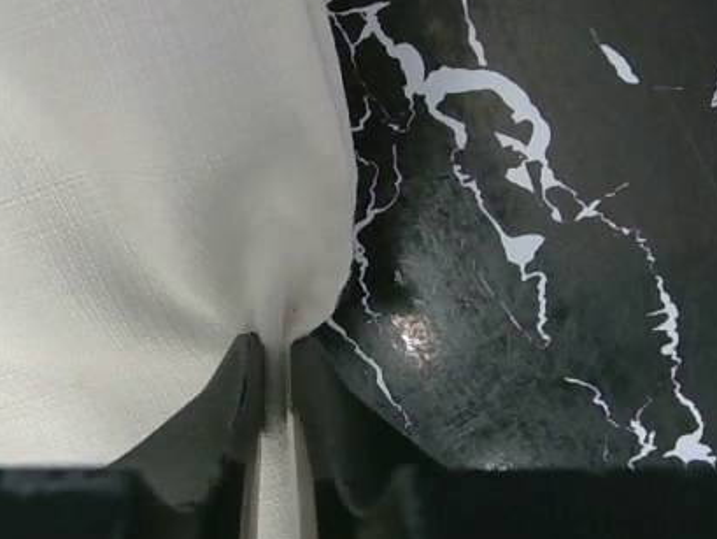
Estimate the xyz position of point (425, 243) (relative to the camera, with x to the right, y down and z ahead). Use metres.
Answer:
(0.013, -0.005, 0.145)

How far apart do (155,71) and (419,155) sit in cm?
5.3

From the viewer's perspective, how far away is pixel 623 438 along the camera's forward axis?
17.1cm

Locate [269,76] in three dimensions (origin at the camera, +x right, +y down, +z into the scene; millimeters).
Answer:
(-16, -34, 121)

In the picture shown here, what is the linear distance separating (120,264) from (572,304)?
96 millimetres

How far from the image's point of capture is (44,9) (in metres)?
0.111

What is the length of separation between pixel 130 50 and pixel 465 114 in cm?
6.3

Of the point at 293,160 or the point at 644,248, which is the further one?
the point at 644,248

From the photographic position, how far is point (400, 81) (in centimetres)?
13.0

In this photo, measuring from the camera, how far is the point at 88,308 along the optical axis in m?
0.139

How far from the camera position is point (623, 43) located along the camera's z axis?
0.432 feet

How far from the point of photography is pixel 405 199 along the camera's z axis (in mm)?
140

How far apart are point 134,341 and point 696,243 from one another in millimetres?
121

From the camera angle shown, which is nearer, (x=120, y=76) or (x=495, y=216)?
(x=120, y=76)

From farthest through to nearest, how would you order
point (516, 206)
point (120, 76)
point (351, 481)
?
point (516, 206)
point (120, 76)
point (351, 481)

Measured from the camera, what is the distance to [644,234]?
0.149 metres

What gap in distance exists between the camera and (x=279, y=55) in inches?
4.70

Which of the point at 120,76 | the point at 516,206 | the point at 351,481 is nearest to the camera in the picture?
the point at 351,481

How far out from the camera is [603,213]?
0.146 metres

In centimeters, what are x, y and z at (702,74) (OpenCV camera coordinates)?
(6.5, -3.7, 13.6)

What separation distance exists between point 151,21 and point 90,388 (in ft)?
0.267

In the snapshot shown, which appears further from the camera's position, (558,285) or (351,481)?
(558,285)

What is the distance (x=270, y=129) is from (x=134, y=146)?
26mm
